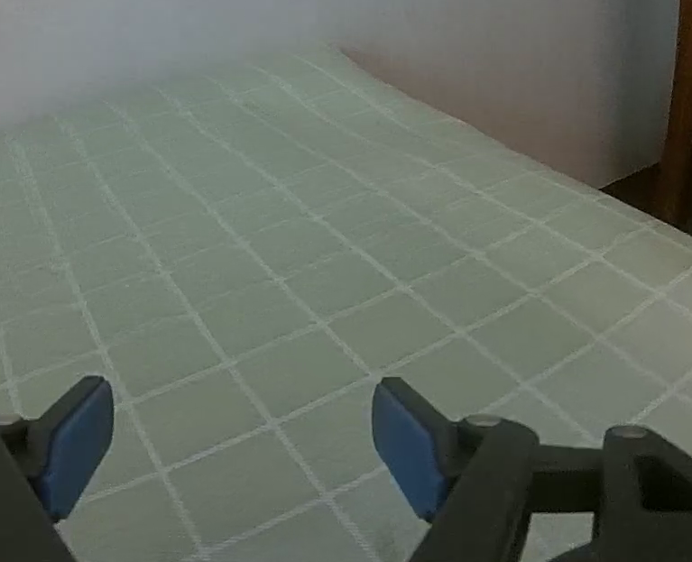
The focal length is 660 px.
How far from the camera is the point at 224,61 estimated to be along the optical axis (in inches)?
19.41

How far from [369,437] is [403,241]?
108mm

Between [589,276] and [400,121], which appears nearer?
[589,276]

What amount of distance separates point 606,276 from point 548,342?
47 millimetres

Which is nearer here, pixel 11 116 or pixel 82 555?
pixel 82 555

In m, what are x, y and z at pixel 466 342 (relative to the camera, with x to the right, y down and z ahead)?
(0.041, 0.021, 0.224)

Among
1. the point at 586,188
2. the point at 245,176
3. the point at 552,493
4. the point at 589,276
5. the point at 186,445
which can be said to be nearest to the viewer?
the point at 552,493

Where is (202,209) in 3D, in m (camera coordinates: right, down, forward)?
(-0.067, -0.034, 0.313)

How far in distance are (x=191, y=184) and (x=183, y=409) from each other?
0.518ft

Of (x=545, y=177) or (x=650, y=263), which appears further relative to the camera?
(x=545, y=177)

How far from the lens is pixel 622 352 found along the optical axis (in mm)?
211

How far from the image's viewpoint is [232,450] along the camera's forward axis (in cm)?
19.1

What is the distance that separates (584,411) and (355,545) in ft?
0.262

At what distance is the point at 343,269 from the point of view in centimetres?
26.5

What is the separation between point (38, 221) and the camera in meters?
0.313

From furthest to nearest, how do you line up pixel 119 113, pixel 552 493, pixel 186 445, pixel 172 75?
pixel 172 75 → pixel 119 113 → pixel 186 445 → pixel 552 493

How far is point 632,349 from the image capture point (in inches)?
8.35

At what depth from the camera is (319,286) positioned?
25.6 cm

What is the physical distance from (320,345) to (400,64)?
0.411 m

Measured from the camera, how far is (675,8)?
2.495 ft

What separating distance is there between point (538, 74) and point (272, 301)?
530 mm

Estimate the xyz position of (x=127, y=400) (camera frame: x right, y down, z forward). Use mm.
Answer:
(-70, 40, 210)

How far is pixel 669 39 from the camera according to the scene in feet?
2.548
